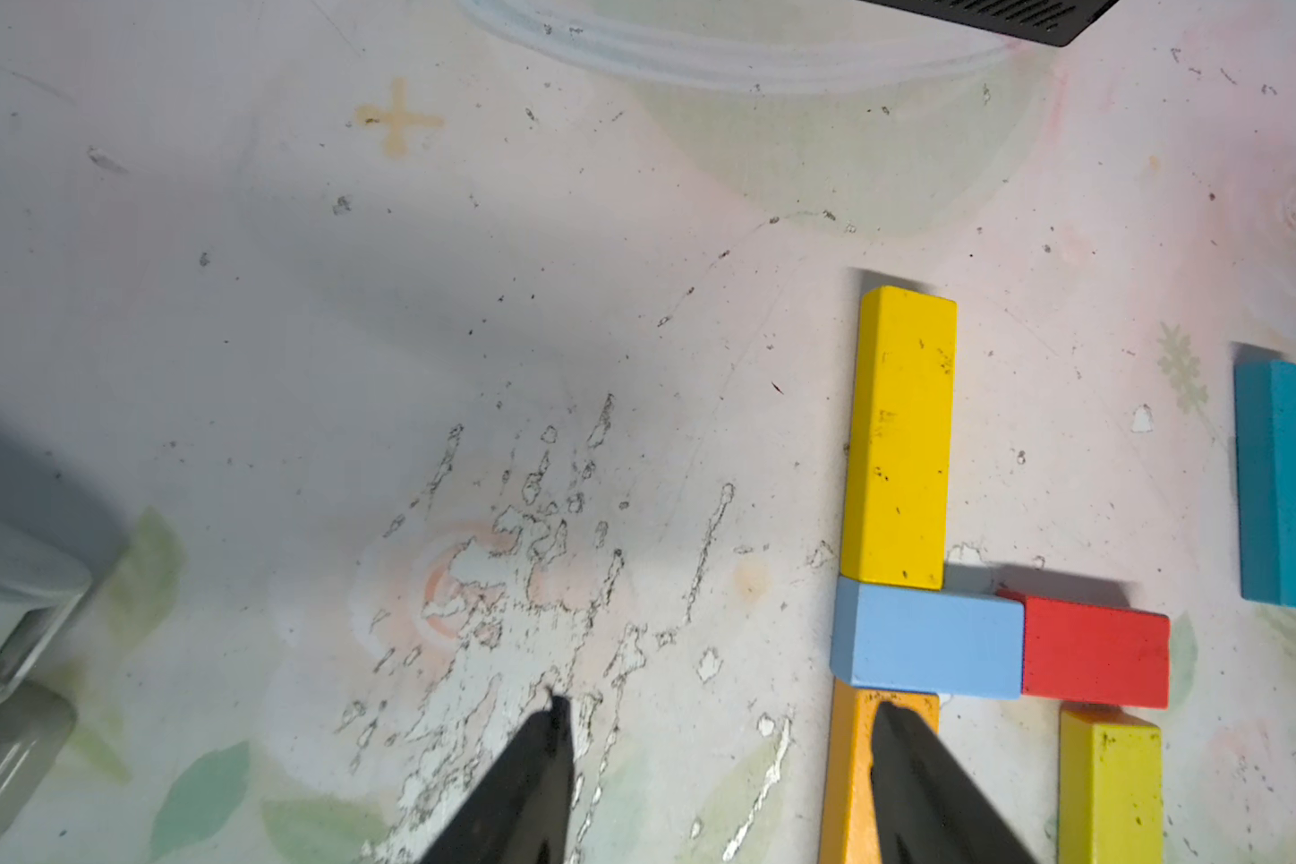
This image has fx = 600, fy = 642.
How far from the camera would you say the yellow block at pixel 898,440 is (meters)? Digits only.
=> 0.194
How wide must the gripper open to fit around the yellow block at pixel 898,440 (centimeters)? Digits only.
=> 3.3
